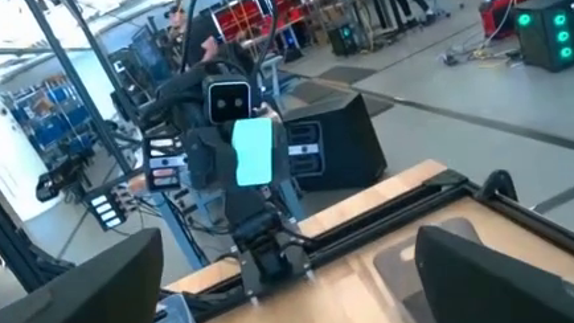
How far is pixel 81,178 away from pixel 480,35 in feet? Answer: Looks like 14.4 feet.
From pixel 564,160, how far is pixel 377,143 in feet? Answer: Roughly 3.3 feet.
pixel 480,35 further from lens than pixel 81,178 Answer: yes
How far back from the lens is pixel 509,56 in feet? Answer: It's 12.7 feet away.
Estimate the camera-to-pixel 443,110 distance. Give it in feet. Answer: Its depth is about 11.2 feet.
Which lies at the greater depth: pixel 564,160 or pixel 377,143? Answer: Pixel 377,143, I'd say.
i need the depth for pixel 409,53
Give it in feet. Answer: Around 17.7 feet.
